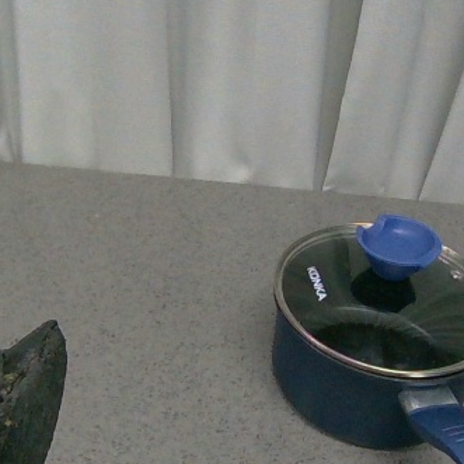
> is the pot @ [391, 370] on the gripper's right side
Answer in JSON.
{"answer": true}
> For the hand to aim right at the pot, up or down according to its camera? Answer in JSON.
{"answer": "down"}
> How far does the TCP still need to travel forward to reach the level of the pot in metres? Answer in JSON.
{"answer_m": 0.187}
